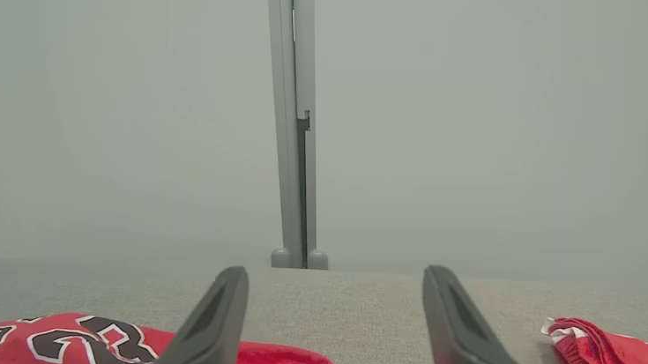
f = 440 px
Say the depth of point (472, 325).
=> approx. 83 mm
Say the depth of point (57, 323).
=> approx. 254 mm
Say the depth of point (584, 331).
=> approx. 294 mm
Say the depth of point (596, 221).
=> approx. 750 mm
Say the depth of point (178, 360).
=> approx. 73 mm
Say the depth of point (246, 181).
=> approx. 824 mm
